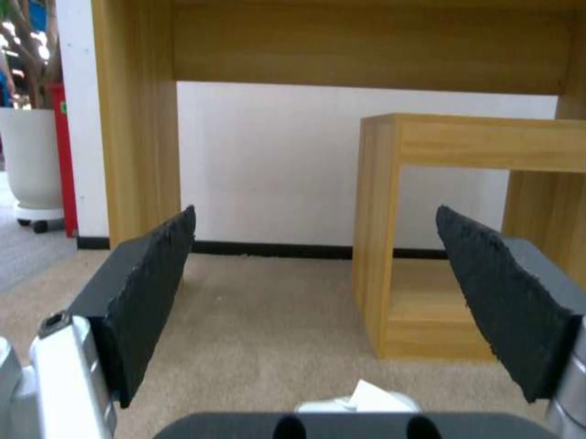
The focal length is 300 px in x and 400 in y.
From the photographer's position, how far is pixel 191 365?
27.33 inches

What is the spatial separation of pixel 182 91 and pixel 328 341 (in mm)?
953

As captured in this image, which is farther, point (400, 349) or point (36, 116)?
point (36, 116)

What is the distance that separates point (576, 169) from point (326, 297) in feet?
2.245

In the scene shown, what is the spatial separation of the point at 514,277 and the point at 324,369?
66.9 cm

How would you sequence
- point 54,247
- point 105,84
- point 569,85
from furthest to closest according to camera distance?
point 54,247 → point 569,85 → point 105,84

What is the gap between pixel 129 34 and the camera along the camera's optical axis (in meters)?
0.695

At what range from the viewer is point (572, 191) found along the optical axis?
0.742 meters

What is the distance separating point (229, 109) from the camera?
1.232m

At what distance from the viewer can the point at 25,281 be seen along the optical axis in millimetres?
997

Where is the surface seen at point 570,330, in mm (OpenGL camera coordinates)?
(67, -20, -70)

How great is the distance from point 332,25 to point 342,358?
719mm

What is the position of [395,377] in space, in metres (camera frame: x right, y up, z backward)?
(0.241, -0.274, -0.686)

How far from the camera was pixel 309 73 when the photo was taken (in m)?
0.934

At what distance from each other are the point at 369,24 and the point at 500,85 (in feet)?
1.412

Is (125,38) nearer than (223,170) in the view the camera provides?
Yes

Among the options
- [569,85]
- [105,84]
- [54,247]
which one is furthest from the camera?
[54,247]

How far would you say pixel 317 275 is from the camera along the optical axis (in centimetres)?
114.2

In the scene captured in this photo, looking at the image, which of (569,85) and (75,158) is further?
(75,158)

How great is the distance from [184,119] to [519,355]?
1319 mm

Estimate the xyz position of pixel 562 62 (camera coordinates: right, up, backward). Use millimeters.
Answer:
(804, 352, -869)

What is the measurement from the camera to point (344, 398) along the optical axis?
1.992ft

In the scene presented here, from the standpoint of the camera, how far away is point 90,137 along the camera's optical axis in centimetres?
125.2
